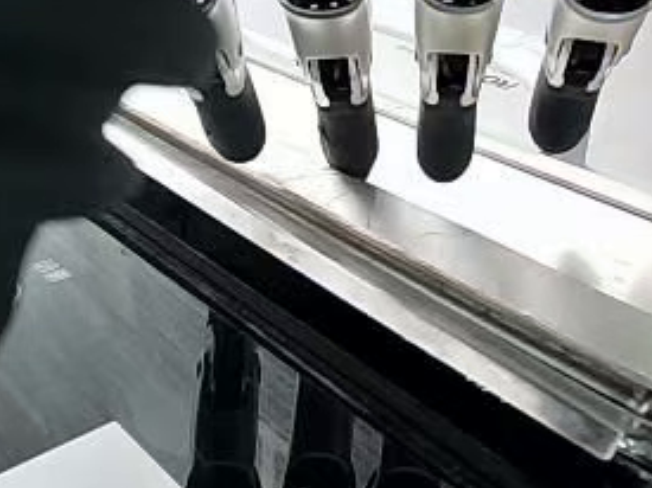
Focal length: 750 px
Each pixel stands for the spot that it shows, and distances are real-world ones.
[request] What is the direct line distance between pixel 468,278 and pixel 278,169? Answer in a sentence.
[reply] The straight-line distance between pixel 468,278 and pixel 278,169 is 2.5 in.
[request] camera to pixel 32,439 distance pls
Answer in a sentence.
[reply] In this image, the depth of pixel 32,439 is roughly 8.0 in.
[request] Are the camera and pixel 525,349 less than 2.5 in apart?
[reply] no
